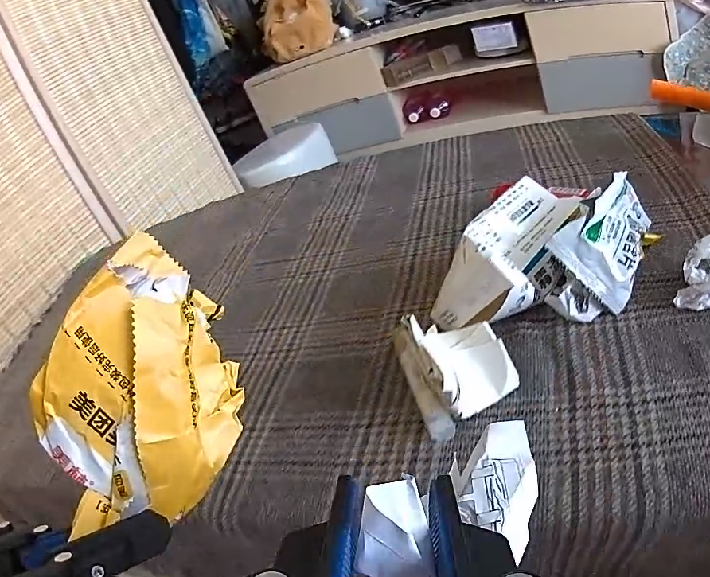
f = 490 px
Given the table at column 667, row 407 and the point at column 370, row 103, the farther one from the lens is the point at column 370, row 103.
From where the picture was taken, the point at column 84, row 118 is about 96.2 centimetres away.
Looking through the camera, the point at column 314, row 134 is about 157.2 centimetres away.
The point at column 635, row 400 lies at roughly 23.4 centimetres from the camera.
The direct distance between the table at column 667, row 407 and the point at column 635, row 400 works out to 1.9 centimetres.
